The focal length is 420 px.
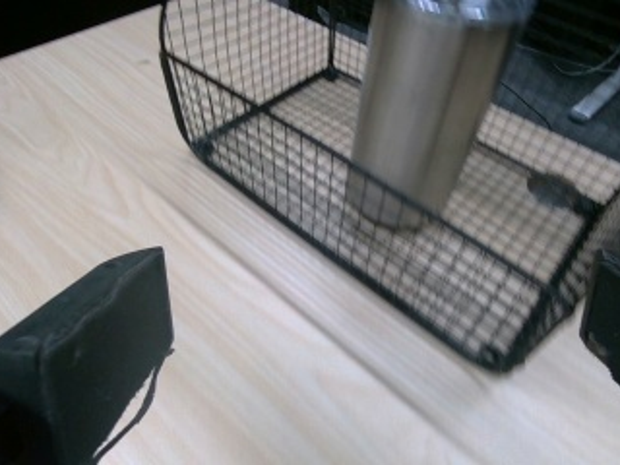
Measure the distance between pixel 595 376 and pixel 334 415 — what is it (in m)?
0.178

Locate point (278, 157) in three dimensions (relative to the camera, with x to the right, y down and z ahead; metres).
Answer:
(-0.029, -0.070, 0.396)

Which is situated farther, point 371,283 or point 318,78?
point 318,78

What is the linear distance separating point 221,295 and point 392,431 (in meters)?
0.145

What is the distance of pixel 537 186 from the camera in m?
0.378

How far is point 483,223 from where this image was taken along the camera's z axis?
1.148ft

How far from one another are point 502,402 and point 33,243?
0.353m

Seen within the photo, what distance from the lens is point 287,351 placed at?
279 millimetres

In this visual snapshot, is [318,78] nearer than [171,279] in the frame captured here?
No

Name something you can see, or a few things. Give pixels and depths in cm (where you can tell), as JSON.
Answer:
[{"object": "steel tumbler", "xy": [431, 107], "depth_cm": 27.1}, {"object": "black wire basket", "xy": [314, 185]}]

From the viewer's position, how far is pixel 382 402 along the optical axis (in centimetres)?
25.8

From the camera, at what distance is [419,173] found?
307mm

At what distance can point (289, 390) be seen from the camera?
10.33 inches

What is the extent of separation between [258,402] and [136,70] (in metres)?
0.395

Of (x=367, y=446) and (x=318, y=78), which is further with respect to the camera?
(x=318, y=78)

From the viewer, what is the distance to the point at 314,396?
260mm

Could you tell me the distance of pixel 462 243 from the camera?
0.334 m

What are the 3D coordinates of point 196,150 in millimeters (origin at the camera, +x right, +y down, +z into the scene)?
(-102, -74, 387)
